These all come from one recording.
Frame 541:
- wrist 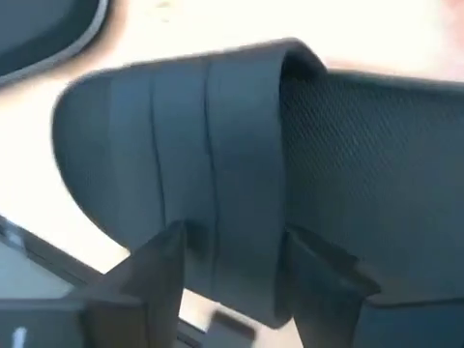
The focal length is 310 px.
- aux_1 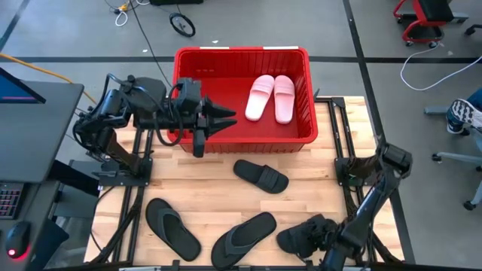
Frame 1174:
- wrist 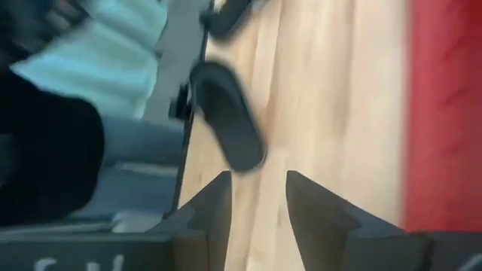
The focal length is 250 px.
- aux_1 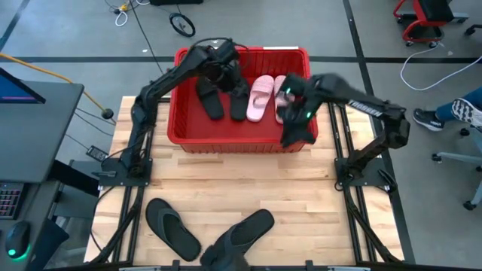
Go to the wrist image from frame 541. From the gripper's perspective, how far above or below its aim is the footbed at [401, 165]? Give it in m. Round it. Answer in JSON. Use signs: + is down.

{"down_m": -0.02}

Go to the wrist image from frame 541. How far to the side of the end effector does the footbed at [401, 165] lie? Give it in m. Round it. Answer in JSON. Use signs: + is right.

{"right_m": 0.06}

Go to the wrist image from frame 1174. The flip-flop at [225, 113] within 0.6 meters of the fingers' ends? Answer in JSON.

{"value": true}

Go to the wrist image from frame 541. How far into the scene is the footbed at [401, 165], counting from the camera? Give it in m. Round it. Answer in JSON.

{"value_m": 0.11}

